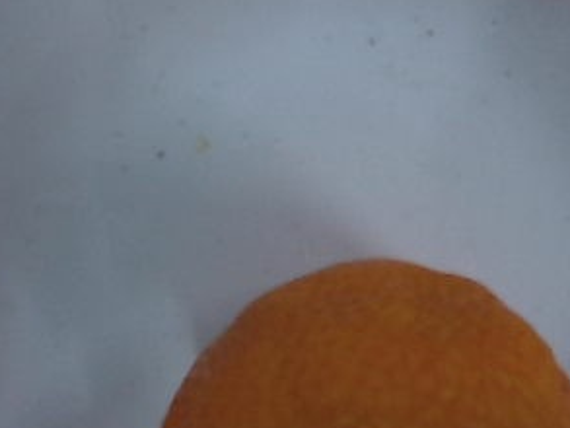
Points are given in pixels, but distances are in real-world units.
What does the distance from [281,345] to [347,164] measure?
4.2cm

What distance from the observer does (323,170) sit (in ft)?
0.562

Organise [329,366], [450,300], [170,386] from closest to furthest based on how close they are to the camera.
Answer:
[329,366] → [450,300] → [170,386]

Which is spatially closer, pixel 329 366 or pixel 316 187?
pixel 329 366

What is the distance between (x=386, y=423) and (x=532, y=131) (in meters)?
0.069

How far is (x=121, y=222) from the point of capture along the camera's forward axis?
170mm

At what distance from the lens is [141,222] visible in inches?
6.74

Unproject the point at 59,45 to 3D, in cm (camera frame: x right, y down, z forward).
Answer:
(-3.7, -2.8, 14.9)

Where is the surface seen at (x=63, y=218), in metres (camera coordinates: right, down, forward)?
(-0.041, 0.001, 0.166)

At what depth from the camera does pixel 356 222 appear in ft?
0.580

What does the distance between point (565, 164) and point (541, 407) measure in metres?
0.053

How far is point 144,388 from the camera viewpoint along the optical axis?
0.185 metres

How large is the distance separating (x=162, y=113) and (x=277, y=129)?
0.021 metres

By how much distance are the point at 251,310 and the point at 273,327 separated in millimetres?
15

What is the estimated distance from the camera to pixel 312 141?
0.169m

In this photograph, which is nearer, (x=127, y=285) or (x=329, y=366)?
(x=329, y=366)

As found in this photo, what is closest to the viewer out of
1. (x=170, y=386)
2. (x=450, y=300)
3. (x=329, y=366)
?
(x=329, y=366)

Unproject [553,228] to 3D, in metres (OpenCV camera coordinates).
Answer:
(0.054, 0.003, 0.181)

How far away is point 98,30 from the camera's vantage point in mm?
151

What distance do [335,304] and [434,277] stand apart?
0.028m

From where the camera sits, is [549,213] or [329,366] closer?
[329,366]

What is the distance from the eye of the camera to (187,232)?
173 millimetres

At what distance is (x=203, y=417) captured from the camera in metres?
0.143
